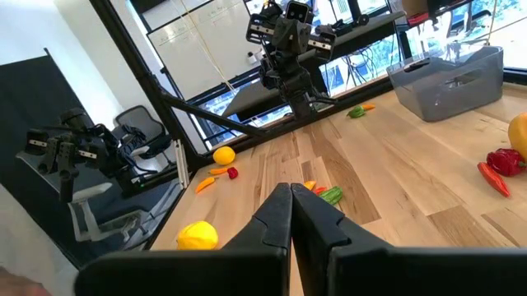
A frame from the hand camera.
Q: Suppose someone rolled the small red pepper seen at (506, 160) directly at the yellow fruit seen at (198, 234). Would it head toward the right or left of the photo?
A: left
Q: Which piece, right or left, would the yellow fruit seen at (198, 234) land in if the picture were sliced top to bottom at a point between the small red pepper seen at (506, 160) and the yellow fruit seen at (198, 234)?
A: left
Q: Turn the image upside down: which of the yellow fruit seen at (198, 234) or the small red pepper seen at (506, 160) would now appear lower?
A: the small red pepper
